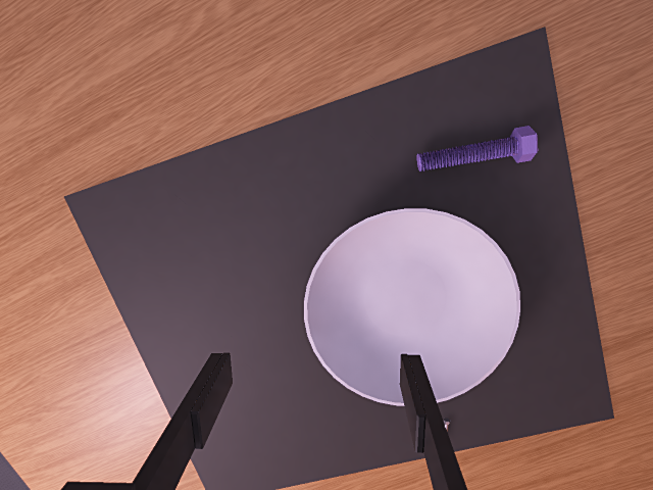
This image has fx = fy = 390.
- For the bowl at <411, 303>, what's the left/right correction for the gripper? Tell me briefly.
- Best guess: 7.6 centimeters to the right.
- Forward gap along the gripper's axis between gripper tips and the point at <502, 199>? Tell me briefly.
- 24.2 centimeters forward.
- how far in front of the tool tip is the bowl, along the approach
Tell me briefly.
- 24.0 centimeters.
